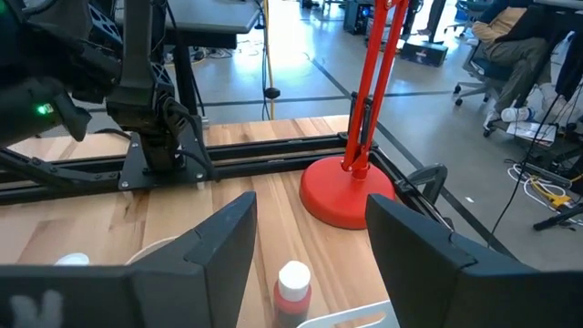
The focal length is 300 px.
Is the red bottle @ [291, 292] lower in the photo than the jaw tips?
Yes.

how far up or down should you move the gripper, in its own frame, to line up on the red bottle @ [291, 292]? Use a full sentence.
The gripper's vertical error to the red bottle @ [291, 292], expressed in its own frame, is 12.6 centimeters down.

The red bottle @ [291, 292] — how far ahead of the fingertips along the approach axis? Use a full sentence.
Moving straight along its axis, the tool tip reaches the level of the red bottle @ [291, 292] after 9.4 centimeters.

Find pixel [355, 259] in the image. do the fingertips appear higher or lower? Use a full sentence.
The fingertips are higher in the image.

